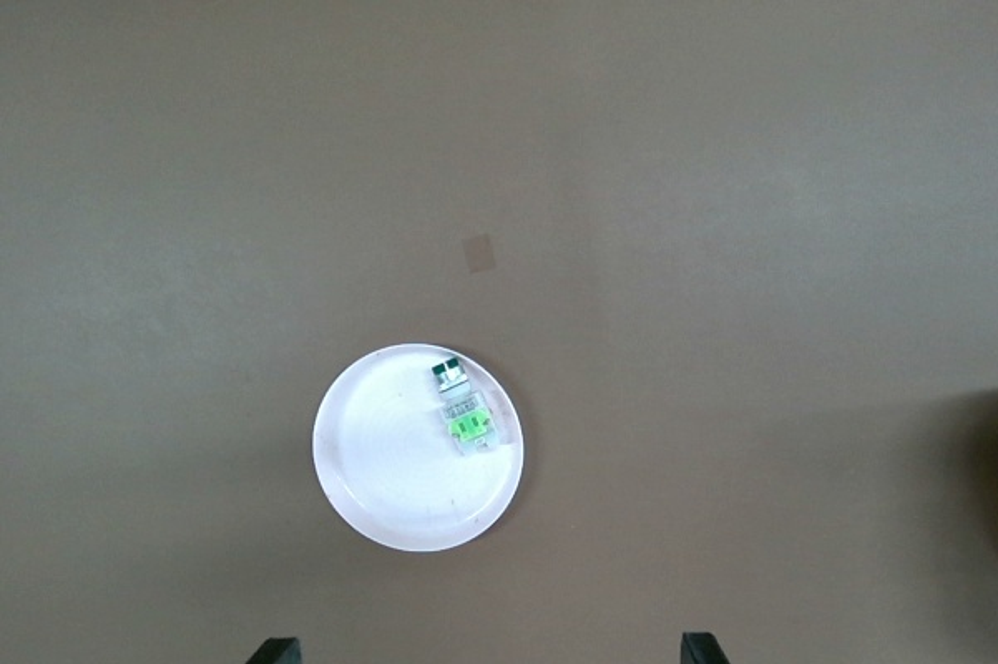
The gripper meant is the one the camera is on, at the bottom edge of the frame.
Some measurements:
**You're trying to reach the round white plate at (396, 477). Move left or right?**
Left.

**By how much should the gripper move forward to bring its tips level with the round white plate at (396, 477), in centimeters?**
Roughly 41.4 cm.

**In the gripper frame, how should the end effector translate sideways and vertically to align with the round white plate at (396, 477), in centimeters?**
11.7 cm left, 3.8 cm down.

